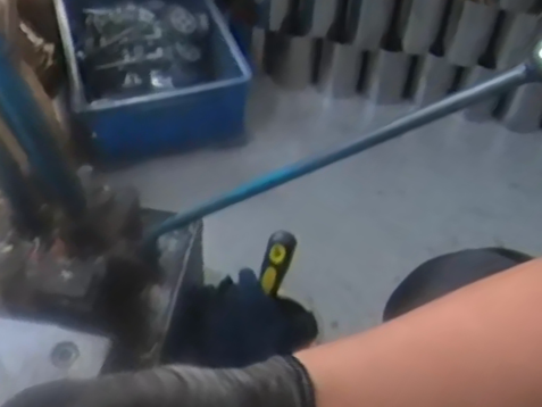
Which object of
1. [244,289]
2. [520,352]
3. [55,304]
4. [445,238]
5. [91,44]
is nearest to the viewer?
[520,352]

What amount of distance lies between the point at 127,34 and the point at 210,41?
15.8 centimetres

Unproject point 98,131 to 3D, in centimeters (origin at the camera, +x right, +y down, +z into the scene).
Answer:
(-29.1, -12.2, 120.7)

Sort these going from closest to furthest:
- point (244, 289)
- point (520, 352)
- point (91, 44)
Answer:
point (520, 352)
point (244, 289)
point (91, 44)

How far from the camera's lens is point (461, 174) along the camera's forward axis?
1255 mm

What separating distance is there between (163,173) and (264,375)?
3.056ft

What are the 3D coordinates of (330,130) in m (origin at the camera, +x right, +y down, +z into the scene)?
(0.112, -0.139, 1.358)

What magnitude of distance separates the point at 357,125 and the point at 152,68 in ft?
1.32

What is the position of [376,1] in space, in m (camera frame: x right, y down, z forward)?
(0.191, -0.365, 1.294)

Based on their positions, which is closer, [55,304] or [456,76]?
[55,304]

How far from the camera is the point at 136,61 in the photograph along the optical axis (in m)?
1.34

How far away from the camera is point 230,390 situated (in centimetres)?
37.3

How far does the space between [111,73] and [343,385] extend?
1.05 metres

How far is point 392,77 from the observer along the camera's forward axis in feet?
4.67

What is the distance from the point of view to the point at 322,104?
140.9cm

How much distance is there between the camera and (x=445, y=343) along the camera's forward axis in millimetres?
423

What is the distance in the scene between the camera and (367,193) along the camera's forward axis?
124.8 centimetres

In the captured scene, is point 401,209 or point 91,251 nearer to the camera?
point 91,251

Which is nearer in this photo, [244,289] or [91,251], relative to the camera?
[91,251]

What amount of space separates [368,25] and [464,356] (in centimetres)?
99.1

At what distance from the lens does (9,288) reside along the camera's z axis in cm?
66.0

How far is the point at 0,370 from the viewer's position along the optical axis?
0.52m

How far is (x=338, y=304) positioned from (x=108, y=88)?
23.56 inches
